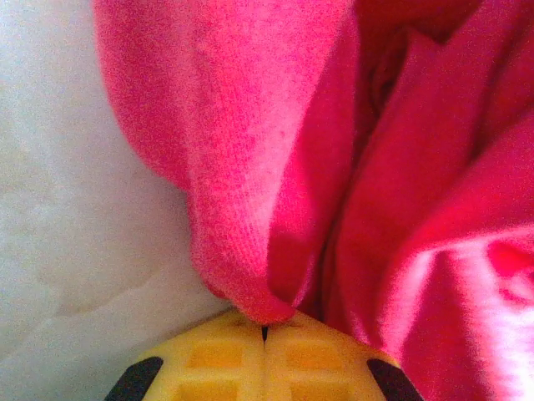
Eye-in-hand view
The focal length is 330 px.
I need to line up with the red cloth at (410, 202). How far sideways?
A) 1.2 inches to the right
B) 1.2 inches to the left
A) 1.2 inches to the right
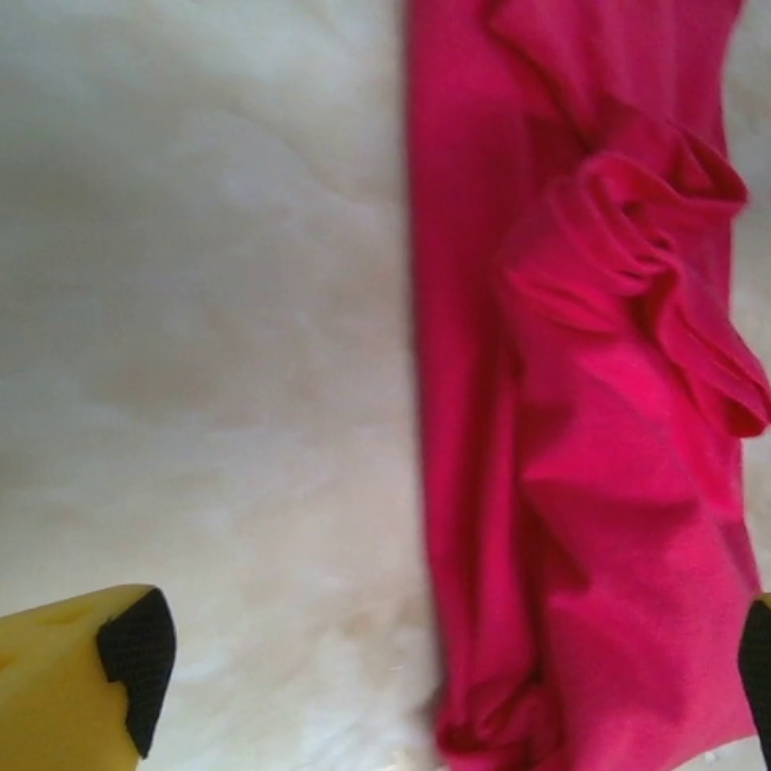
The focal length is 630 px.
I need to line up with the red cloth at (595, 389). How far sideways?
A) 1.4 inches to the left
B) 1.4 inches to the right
B) 1.4 inches to the right
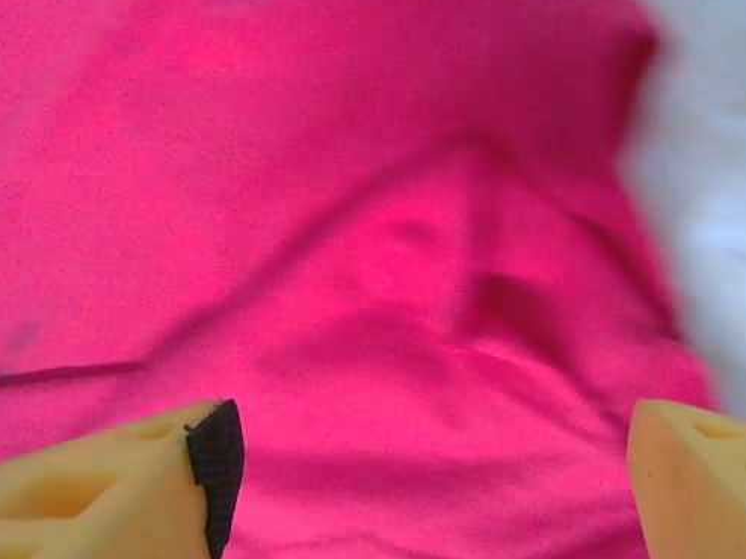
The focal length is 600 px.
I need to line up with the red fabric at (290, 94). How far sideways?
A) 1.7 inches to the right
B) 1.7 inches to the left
B) 1.7 inches to the left
